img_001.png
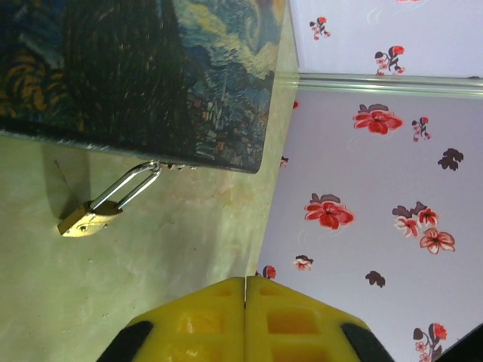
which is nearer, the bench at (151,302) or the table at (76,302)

The table.

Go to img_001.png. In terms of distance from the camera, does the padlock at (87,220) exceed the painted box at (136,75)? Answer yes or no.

Yes.

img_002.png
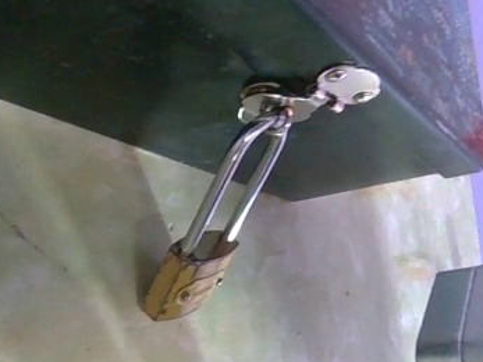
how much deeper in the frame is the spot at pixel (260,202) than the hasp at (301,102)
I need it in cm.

10.1 cm.

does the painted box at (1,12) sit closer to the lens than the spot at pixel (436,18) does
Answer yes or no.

Yes.

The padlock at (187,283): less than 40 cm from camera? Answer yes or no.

Yes.

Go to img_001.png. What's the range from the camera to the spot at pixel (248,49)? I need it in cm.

20.7 cm.

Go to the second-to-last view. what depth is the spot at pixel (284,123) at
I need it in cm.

72.2 cm.

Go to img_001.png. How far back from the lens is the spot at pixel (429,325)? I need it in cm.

62.4 cm.

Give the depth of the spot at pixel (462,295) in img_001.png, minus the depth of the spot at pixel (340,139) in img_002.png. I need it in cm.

43.4 cm.

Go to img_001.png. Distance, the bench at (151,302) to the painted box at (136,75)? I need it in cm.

25.0 cm.

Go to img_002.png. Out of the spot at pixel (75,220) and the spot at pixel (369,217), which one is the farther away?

The spot at pixel (369,217).

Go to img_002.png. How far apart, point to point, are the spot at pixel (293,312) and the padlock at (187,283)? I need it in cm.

10.3 cm.

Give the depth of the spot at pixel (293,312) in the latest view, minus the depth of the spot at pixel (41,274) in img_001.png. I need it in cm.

7.8 cm.

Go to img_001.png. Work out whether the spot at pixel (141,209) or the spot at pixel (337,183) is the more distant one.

The spot at pixel (337,183).

